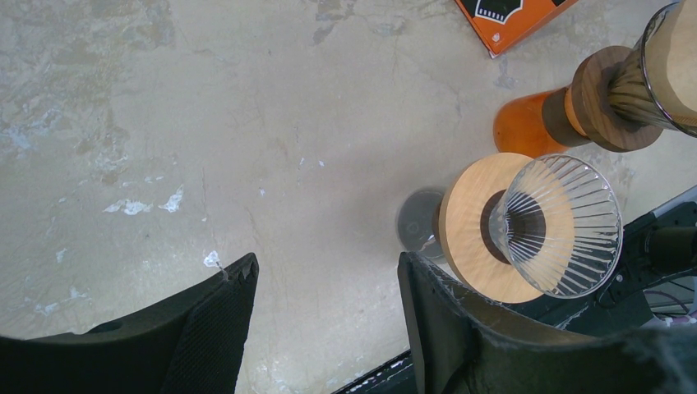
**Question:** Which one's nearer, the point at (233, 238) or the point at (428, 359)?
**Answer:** The point at (428, 359) is nearer the lens.

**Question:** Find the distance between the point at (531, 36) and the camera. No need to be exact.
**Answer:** Estimated at 0.48 m.

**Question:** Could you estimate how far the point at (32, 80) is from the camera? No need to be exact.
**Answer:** Maybe 0.33 m.

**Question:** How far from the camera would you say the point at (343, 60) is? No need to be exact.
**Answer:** About 0.41 m.

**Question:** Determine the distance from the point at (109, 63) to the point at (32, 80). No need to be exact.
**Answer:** 0.07 m

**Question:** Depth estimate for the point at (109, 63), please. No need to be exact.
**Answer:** Its depth is about 0.35 m.

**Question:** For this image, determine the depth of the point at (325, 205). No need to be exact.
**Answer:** Depth: 0.39 m.

